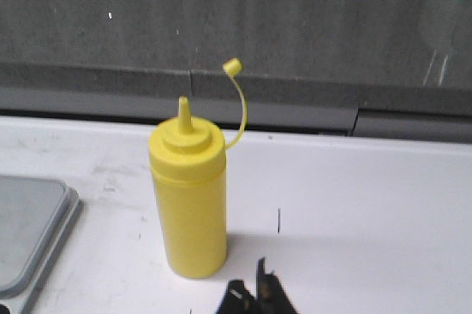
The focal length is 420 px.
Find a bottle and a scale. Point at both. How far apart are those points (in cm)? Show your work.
Bottle: pixel (187, 145), depth ≈ 31.1 cm
Scale: pixel (25, 216), depth ≈ 43.2 cm
Difference across the image ≈ 19.0 cm
Depth difference = 43.2 - 31.1 = 12.1 cm
Straight-line distance = √(difference across the image² + depth difference²) = √(19.0² + 12.1²) = 22.5 cm
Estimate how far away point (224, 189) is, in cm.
36.0
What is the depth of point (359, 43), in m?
0.599
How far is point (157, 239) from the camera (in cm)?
46.2
